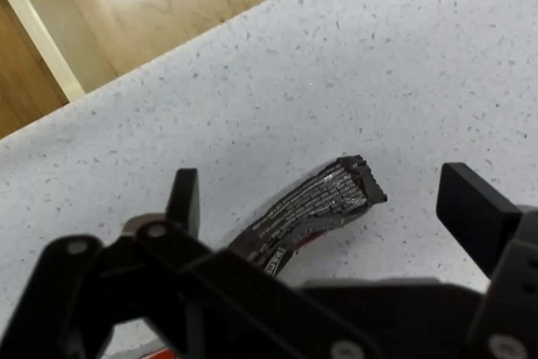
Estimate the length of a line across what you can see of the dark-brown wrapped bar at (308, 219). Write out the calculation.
True span ≈ 3.0 cm
Endpoints: (289, 191), (320, 236)
Span in the image = √((320 - 289)² + (236 - 191)²) = 55 px
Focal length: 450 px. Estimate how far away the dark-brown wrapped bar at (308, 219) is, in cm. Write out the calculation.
Depth = focal length · true span / span in the image = 450 · 3.0 / 55 = 24.5 cm
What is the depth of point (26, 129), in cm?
23.9
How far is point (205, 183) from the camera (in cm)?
25.4
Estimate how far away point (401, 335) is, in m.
0.08
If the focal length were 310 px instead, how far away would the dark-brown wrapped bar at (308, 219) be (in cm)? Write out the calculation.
Depth = focal length · true span / span in the image = 310 · 3.0 / 55 = 16.9 cm
